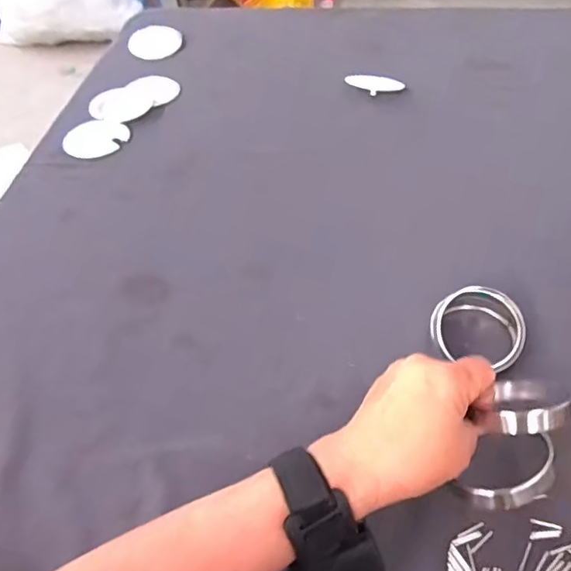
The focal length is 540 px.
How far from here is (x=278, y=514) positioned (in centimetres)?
27.9

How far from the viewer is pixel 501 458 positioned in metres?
0.379

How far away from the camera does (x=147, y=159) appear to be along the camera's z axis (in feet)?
2.169

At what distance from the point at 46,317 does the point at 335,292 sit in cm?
25.9

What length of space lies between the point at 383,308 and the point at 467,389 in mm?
180

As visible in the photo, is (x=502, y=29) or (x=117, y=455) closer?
(x=117, y=455)

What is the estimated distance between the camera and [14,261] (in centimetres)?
53.4

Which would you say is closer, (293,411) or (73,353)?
(293,411)

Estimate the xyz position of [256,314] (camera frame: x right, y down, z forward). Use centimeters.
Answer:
(-2.5, 2.7, 48.3)

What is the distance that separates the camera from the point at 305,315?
19.07 inches

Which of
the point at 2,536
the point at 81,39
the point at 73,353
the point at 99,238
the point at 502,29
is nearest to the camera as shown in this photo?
the point at 2,536

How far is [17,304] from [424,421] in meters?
0.381

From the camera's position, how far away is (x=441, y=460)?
30.8 cm

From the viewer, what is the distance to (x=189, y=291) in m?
0.497

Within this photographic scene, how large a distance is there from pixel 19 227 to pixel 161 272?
160mm

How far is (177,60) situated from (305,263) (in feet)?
1.507

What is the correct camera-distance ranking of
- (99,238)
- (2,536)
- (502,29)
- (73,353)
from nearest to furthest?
(2,536), (73,353), (99,238), (502,29)

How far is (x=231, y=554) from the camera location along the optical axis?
26.8 cm

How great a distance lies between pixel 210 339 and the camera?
471 millimetres

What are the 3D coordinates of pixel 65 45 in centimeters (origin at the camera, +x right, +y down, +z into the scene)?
(-73.8, -81.2, 192.6)

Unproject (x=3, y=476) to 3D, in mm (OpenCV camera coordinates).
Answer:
(-203, 139, 411)

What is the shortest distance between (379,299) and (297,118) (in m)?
0.299

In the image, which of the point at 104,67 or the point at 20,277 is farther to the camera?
the point at 104,67
